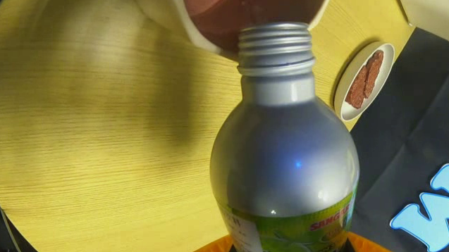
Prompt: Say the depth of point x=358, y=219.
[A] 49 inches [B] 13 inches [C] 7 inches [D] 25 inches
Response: D

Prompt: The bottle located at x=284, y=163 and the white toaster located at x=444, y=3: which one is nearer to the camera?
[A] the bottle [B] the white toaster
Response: A

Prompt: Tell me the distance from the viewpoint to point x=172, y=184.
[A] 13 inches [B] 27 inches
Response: A

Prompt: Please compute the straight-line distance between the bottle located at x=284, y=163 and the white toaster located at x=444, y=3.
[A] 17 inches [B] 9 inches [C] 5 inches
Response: A

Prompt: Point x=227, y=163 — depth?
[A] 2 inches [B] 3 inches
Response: B

